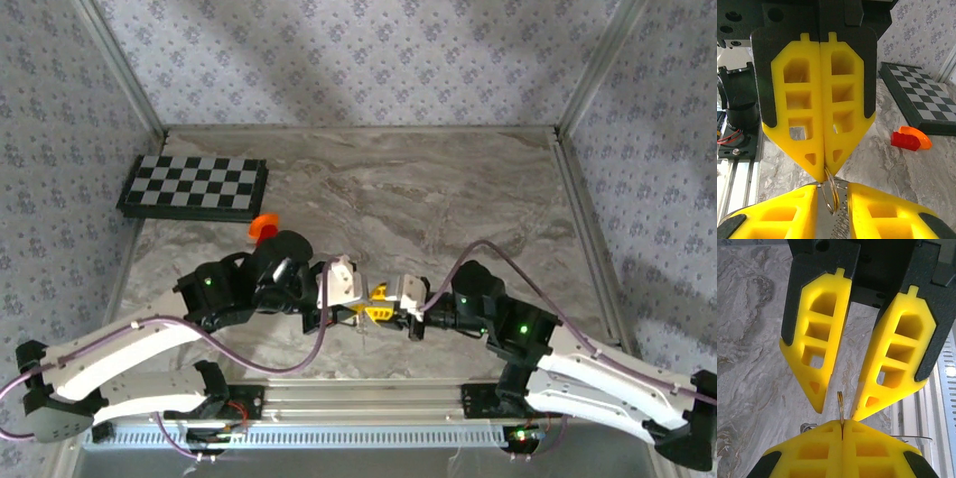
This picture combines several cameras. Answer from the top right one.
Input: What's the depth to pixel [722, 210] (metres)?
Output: 0.305 metres
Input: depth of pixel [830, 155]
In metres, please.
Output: 0.088 metres
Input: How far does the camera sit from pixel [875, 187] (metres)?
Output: 0.392 metres
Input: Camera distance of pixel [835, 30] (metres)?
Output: 0.080 metres
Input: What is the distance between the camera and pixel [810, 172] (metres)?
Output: 0.087 metres
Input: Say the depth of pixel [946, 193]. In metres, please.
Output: 0.410 metres
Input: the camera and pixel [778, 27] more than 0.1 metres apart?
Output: No
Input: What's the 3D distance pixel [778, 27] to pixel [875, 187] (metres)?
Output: 0.375 metres
